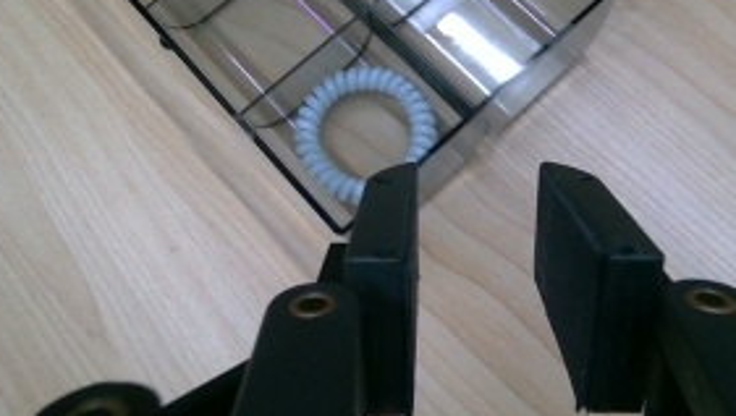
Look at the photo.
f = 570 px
**Question:** whether point (74,40) is farther from the viewer than point (700,92)
a. Yes b. No
**Answer:** a

**Question:** is point (276,354) further away than 0.15 meters from cam
a. Yes b. No
**Answer:** b

**Question:** As seen in the photo, which lies farther from the camera: point (45,19) or point (449,90)?
a. point (449,90) b. point (45,19)
**Answer:** b

**Question:** Need depth of point (244,213) from the camera.
a. 0.436 meters b. 0.220 meters c. 0.863 meters d. 1.708 meters
**Answer:** b

**Question:** Depth to point (111,163), please.
a. 0.233 meters b. 0.496 meters c. 0.109 meters
**Answer:** a

